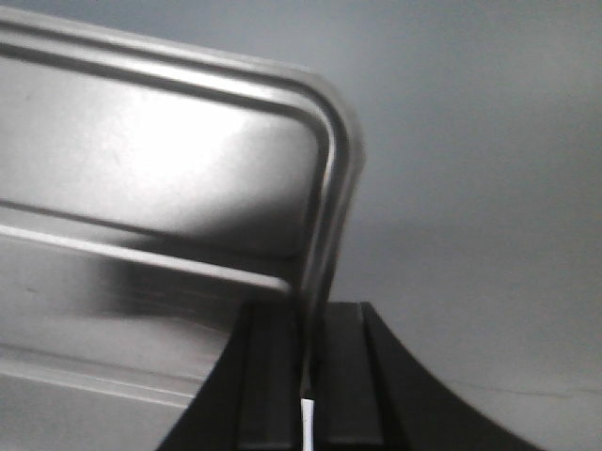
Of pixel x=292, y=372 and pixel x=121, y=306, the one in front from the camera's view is pixel x=292, y=372.
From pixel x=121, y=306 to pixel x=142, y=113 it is 0.053 meters.
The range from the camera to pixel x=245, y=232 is 0.121 meters.
